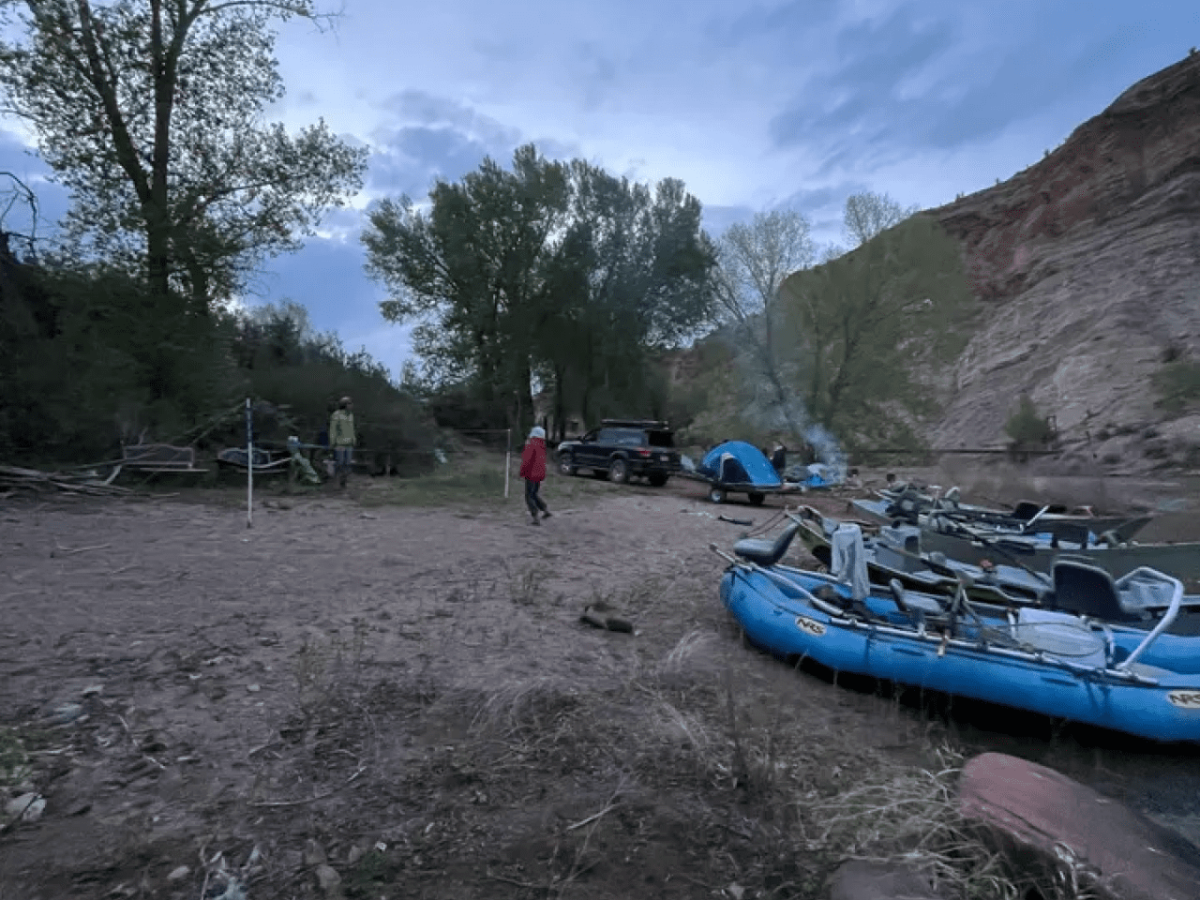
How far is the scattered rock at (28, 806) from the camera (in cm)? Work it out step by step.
Edge pixels: (4, 806), (45, 806)
True size: about 19.2 cm
Apparent size = 45 - 4 = 41 px
Focal length: about 700 px
Depth = focal length * true size / apparent size = 700 * 19.2 / 41 = 327.8 cm
